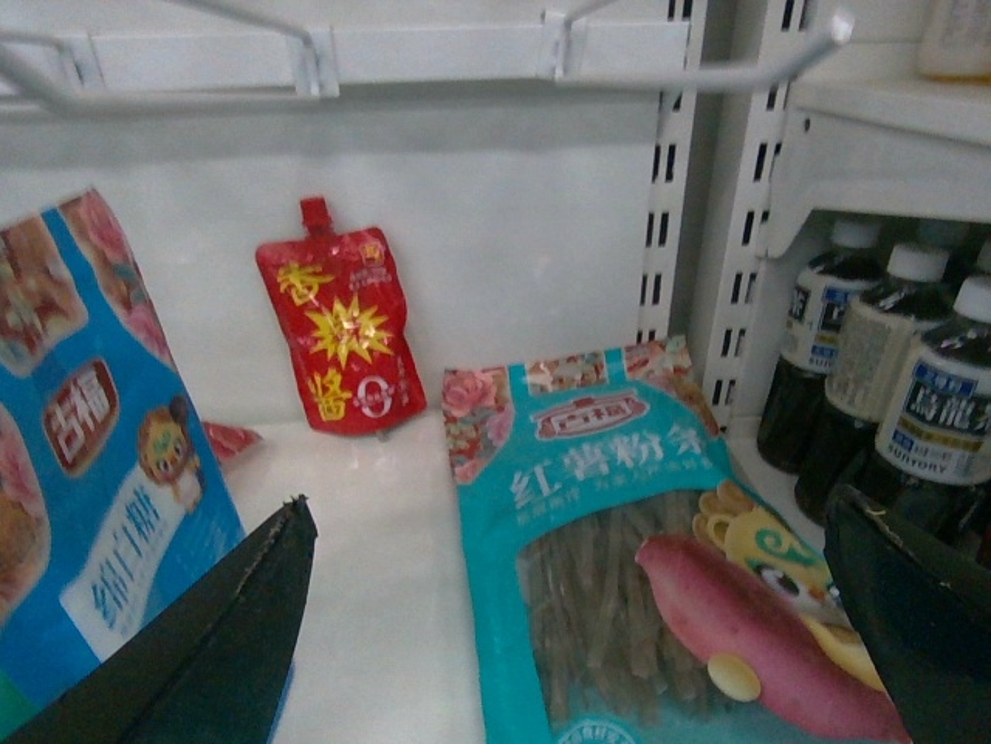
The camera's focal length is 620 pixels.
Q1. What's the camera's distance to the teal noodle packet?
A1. 12.6 in

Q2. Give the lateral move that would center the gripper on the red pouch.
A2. 5.1 in to the left

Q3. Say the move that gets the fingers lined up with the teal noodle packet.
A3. 1.9 in to the right, 6.3 in down

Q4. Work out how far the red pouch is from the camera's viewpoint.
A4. 17.8 in

